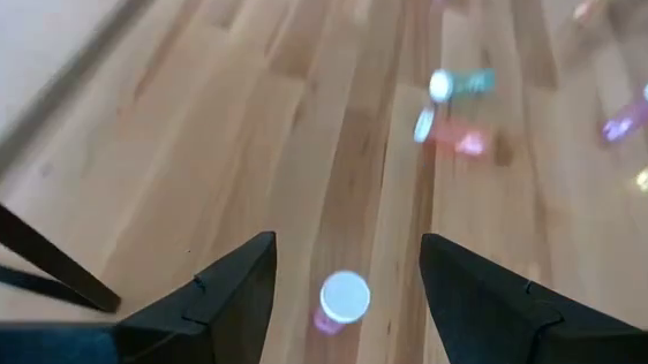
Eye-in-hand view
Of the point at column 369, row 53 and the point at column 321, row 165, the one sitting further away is the point at column 369, row 53.
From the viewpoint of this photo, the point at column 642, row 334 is 4.3 cm away.
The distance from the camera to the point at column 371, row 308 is 26.0 cm.
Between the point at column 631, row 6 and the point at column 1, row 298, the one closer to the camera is the point at column 1, row 298.
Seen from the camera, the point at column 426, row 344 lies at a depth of 25.3 cm.
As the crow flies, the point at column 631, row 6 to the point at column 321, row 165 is 51.8 cm.
